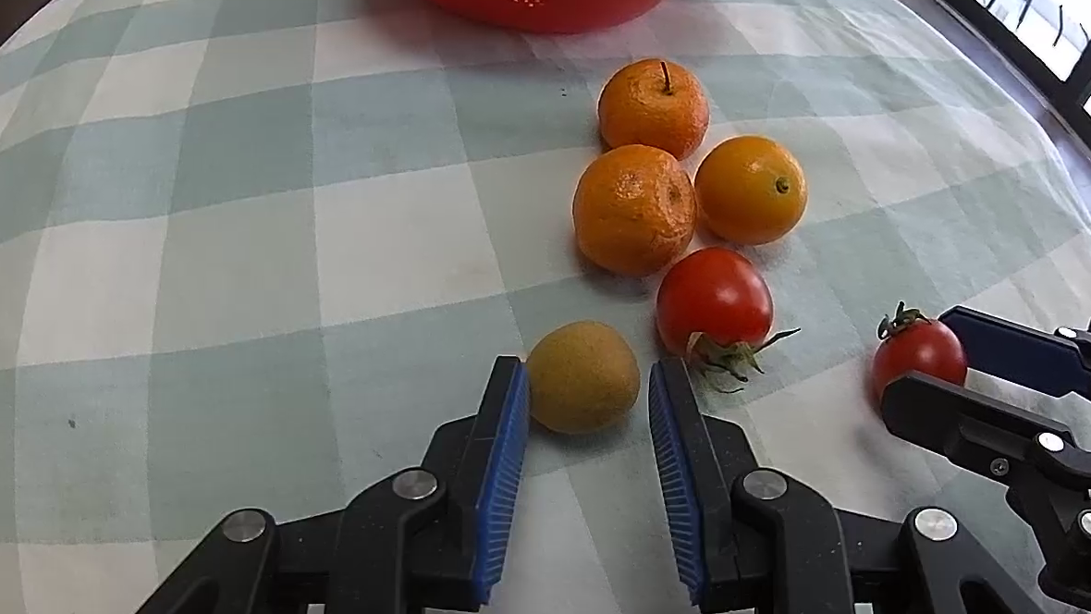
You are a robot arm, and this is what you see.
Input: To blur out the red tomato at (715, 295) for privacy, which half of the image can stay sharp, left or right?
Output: Left.
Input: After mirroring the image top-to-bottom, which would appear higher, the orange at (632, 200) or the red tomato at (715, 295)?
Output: The red tomato.
